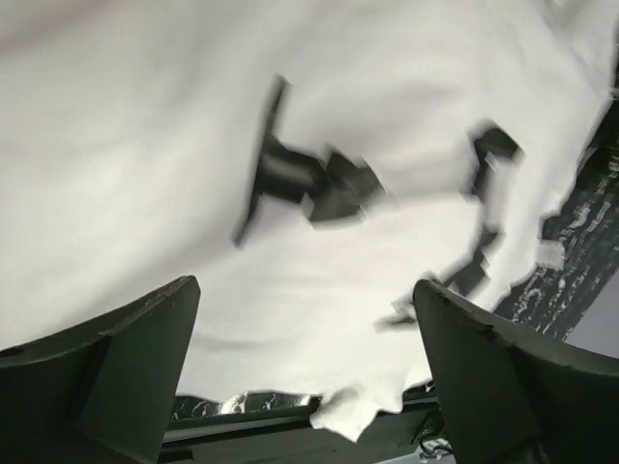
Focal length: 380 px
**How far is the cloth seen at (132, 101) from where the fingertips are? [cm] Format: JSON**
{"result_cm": 18.0}

